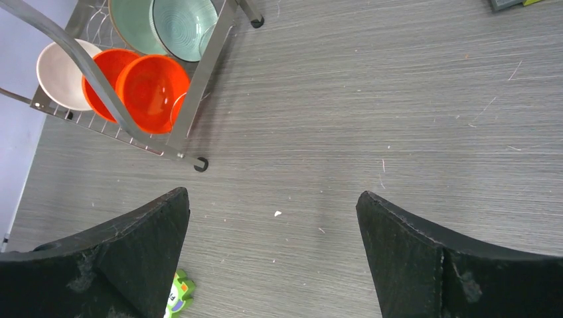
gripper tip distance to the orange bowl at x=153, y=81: 0.346 m
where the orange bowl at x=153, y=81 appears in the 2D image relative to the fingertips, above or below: Above
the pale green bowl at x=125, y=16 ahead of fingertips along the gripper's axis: 0.370 m
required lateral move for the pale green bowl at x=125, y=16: Left
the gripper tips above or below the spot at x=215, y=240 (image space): Above
